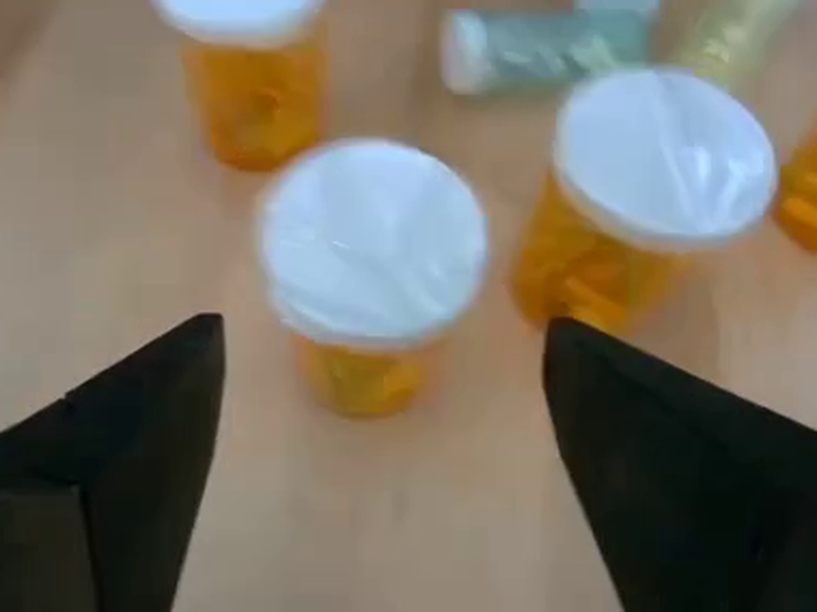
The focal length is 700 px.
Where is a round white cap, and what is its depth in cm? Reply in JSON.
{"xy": [667, 171], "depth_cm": 14.7}
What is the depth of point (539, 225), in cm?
18.1
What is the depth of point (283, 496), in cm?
17.9
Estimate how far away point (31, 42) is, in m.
0.262
